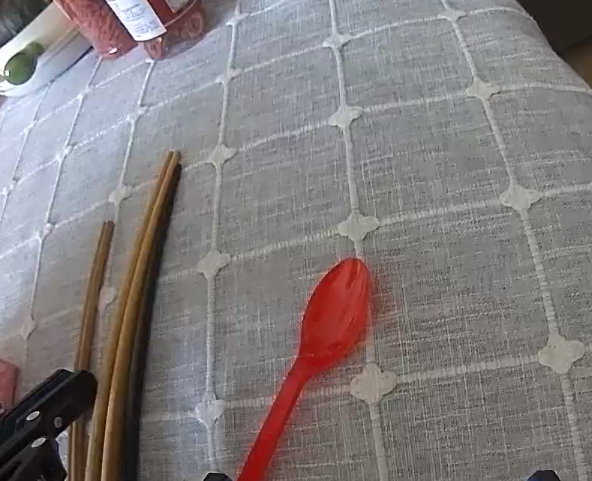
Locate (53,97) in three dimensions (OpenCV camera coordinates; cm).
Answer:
(-23.4, -15.0, 38.9)

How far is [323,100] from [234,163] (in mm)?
58

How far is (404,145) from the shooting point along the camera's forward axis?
0.213 meters

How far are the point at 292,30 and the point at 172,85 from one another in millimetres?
89

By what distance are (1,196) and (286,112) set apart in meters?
0.269

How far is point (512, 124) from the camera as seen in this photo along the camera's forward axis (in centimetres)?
19.8

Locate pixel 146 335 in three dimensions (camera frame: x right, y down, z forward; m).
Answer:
(-0.074, 0.042, 0.216)

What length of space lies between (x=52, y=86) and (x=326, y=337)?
402 millimetres

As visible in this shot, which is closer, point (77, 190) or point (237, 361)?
point (237, 361)

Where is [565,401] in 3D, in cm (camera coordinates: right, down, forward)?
(9.3, 5.3, 13.3)

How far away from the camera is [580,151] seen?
17.9 centimetres

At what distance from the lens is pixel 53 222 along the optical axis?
0.294 m

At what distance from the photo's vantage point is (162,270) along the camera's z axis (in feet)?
0.761

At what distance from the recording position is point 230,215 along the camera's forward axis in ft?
0.759

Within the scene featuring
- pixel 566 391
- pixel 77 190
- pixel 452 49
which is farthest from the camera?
pixel 77 190

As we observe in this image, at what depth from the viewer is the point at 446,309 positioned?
168mm

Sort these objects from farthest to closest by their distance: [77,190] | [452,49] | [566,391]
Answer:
[77,190] > [452,49] > [566,391]

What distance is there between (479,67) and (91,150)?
258 millimetres

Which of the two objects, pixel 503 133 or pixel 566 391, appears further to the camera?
pixel 503 133

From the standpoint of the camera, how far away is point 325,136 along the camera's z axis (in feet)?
0.766

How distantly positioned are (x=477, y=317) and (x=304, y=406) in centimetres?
7.5

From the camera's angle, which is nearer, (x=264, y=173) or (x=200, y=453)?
(x=200, y=453)

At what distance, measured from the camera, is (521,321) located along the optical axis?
6.05 inches
